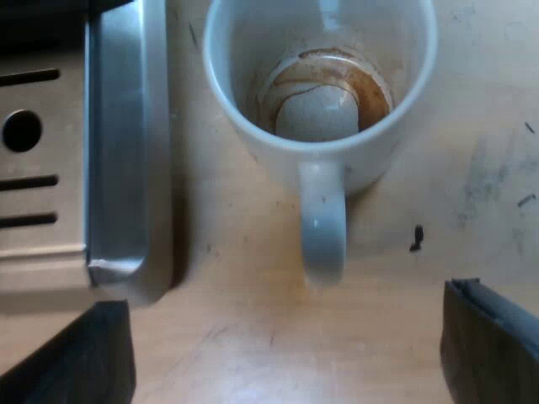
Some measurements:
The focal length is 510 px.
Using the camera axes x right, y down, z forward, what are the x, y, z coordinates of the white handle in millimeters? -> [16, -12, 183]
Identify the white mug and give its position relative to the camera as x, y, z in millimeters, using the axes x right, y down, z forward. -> [20, -71, 275]
